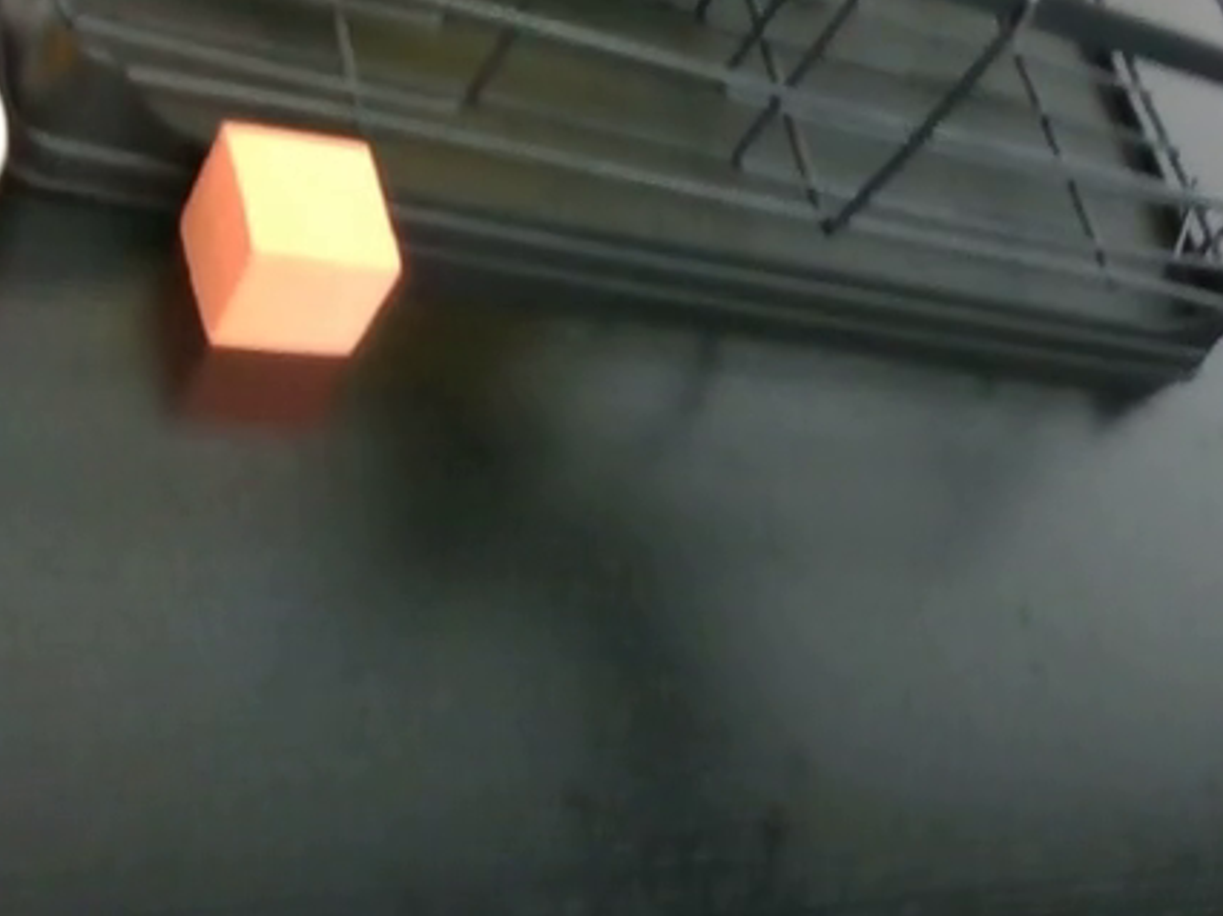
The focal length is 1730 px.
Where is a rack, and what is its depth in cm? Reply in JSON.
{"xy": [1017, 222], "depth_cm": 62.9}
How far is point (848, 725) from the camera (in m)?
0.472
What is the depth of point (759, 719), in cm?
45.6
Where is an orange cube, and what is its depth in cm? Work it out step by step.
Location: (285, 228)
Edge pixels: (283, 350), (300, 132)
Size in pixels = sqrt((300 - 283)^2 + (350 - 132)^2) = 219 px
Physical size: about 5.4 cm
Depth = focal length * physical size / size in pixels = 1730 * 5.4 / 219 = 42.7 cm
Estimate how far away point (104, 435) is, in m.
0.398
